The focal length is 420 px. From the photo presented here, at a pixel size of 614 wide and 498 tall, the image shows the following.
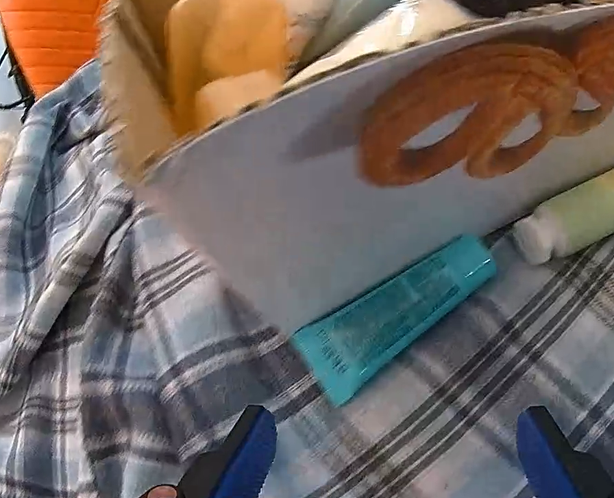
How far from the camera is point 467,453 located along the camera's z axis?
113 millimetres

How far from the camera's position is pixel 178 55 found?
135mm

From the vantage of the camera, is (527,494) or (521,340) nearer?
(527,494)

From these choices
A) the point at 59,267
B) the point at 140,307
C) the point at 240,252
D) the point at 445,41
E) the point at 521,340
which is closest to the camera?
the point at 445,41

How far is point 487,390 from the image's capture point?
0.121 m

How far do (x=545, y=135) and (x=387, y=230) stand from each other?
0.056m

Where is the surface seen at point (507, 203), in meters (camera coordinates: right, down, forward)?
(0.067, -0.017, 0.132)

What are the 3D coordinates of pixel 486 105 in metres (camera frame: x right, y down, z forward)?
(0.040, -0.035, 0.089)

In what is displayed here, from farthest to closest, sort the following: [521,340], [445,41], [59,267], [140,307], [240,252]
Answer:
1. [59,267]
2. [140,307]
3. [521,340]
4. [240,252]
5. [445,41]

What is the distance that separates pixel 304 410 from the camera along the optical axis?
0.443ft

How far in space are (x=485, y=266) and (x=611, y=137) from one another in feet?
0.234

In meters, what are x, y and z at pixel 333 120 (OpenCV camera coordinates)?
(0.004, -0.025, 0.078)

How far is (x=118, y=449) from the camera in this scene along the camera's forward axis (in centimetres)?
13.2

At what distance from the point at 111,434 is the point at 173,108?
4.76 inches

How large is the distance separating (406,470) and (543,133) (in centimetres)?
11.2

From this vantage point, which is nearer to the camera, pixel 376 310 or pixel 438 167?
pixel 438 167

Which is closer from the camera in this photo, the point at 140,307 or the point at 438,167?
the point at 438,167

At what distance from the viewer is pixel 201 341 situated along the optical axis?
0.141 meters

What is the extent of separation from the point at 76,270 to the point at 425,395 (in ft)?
0.541

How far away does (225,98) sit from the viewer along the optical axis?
9.8 cm

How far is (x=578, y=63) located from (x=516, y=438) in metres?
0.113

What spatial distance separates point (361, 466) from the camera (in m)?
0.120

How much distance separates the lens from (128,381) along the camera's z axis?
13.9cm
